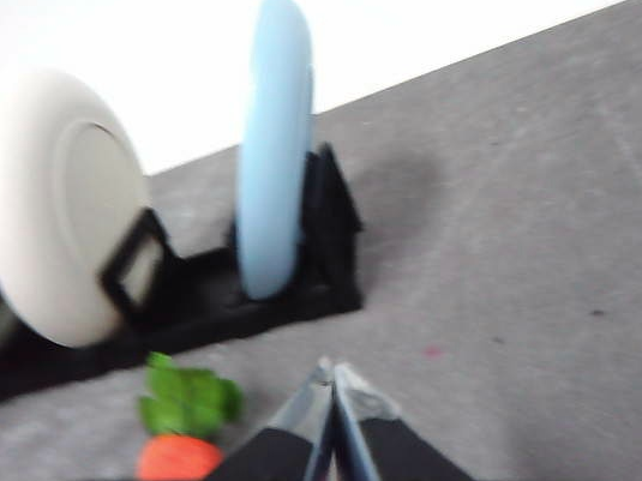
**Is the carrot at (x=177, y=454) at a distance of less than 9 centimeters from the tips of the gripper fingers? Format: JSON**
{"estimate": false}

